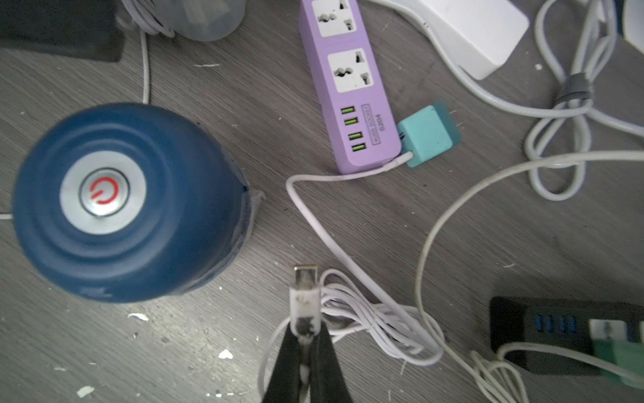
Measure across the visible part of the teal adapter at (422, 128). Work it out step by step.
Physical size ≈ 4.0 cm
Edges: (414, 112), (437, 155)
Apparent size = √((437 − 414)² + (155 − 112)²) = 49 px
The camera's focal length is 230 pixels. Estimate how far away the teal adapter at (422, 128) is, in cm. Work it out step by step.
Distance from the camera = focal length × physical size ÷ apparent size = 230 × 4.0 ÷ 49 = 18.8 cm
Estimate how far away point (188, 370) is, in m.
0.181
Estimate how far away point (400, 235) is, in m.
0.211
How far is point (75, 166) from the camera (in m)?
0.083
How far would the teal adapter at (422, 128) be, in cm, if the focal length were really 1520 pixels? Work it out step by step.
Distance from the camera = focal length × physical size ÷ apparent size = 1520 × 4.0 ÷ 49 = 124.1 cm
